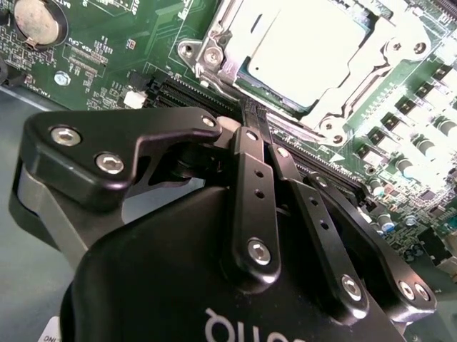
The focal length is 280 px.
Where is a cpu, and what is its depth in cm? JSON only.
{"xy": [307, 50], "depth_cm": 12.9}
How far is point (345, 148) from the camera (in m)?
0.165
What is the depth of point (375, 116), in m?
0.153
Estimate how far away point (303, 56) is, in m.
0.131
